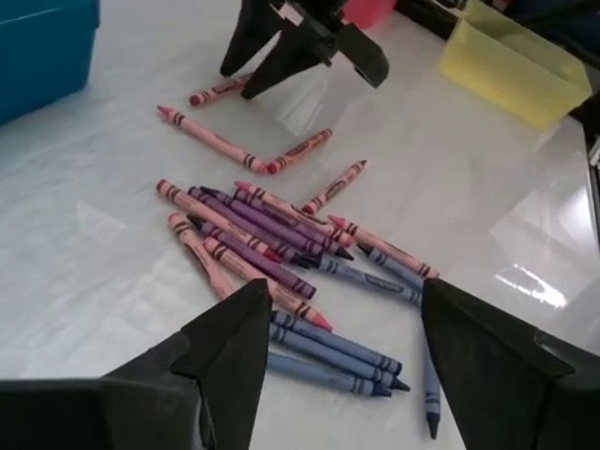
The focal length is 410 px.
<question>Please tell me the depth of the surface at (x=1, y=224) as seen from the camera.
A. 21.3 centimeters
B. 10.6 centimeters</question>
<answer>A. 21.3 centimeters</answer>
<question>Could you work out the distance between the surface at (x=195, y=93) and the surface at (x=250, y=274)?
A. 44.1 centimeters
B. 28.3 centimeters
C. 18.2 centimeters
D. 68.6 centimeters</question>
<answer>C. 18.2 centimeters</answer>
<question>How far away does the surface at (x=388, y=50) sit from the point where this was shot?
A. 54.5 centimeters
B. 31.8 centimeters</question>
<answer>A. 54.5 centimeters</answer>
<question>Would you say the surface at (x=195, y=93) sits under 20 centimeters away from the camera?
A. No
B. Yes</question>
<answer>A. No</answer>
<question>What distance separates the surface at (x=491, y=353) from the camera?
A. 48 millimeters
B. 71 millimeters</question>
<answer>B. 71 millimeters</answer>
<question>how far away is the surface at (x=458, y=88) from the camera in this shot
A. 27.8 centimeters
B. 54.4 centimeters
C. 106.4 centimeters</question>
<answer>B. 54.4 centimeters</answer>
